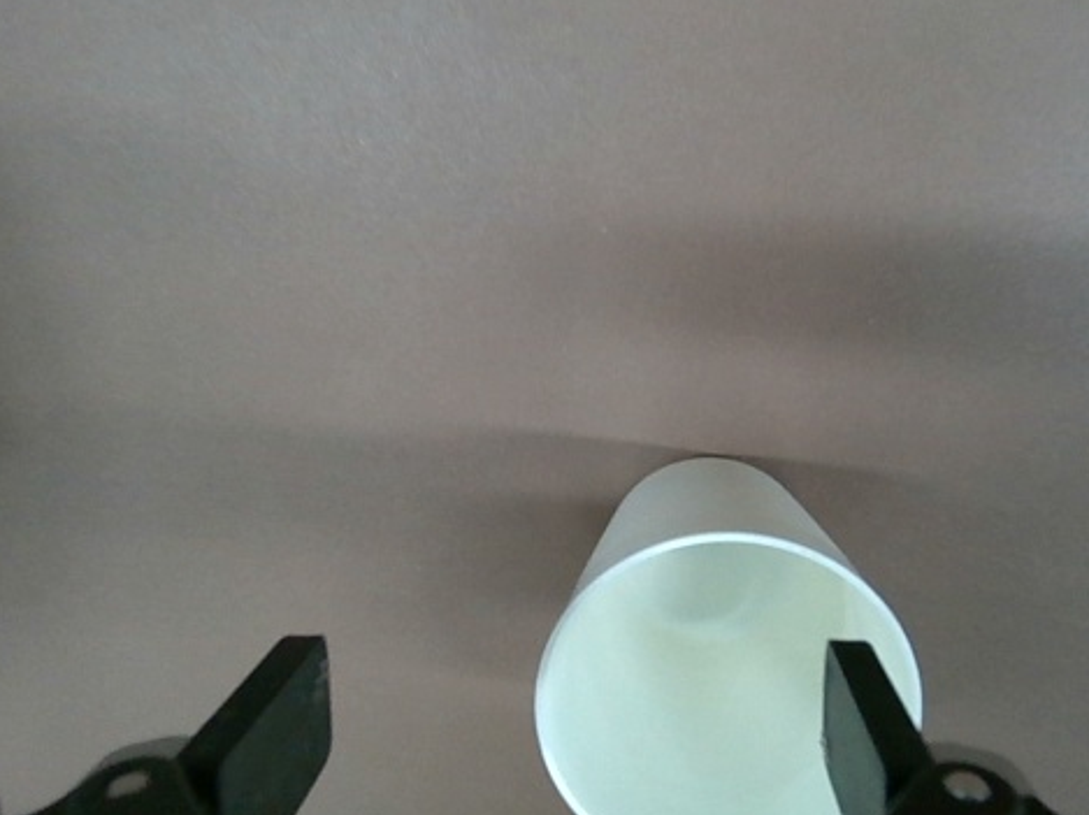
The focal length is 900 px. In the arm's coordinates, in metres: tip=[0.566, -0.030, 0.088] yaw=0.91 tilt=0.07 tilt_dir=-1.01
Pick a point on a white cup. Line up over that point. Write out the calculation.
White cup: at (700, 762)
Spot straight below the gripper: (604, 520)
Offset right in the image ~ 0.024 m
Offset up in the image ~ -0.039 m
Image right, in the arm's axes = (cos(yaw), sin(yaw)) = (cos(0.91), sin(0.91)) = (0.614, 0.790)
Image up, in the arm's axes = (-sin(yaw), cos(yaw)) = (-0.790, 0.614)
Move = offset right * image right + offset up * image up = 0.024 * (0.614, 0.790) + (-0.039) * (-0.790, 0.614) = (0.046, -0.005) m
Target = tip + move = (0.566, -0.030) + (0.046, -0.005) = (0.612, -0.035) m
Distance to move = sqrt(0.046**2 + (-0.005)**2) = 0.046 m
Already lined up (within 0.02 m)? 0.046 >= 0.02, so no
